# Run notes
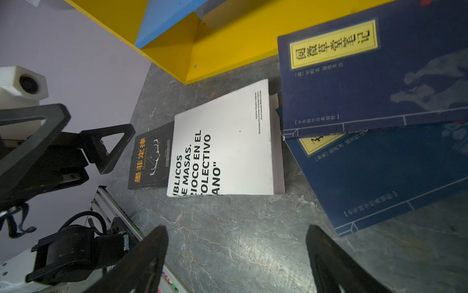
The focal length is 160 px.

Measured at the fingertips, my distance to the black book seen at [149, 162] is 0.413 m.
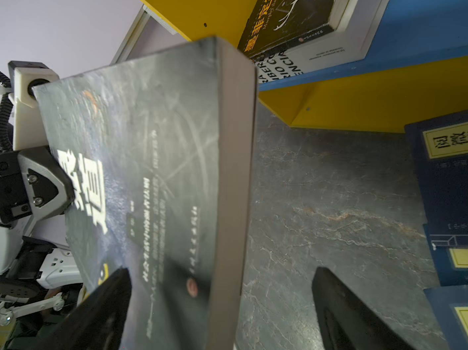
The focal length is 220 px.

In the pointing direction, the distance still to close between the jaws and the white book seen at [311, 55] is 0.235 m.
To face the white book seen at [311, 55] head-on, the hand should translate 0.117 m right and 0.065 m up.
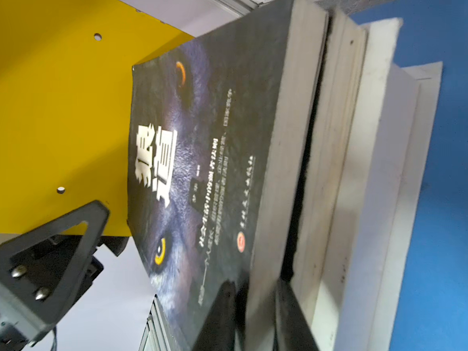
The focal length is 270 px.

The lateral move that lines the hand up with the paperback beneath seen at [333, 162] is 0.031 m right.
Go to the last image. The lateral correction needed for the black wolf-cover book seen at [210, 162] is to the left.
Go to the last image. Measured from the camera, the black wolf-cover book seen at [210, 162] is 0.121 m away.
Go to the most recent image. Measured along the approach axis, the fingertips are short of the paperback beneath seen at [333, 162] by 0.023 m.
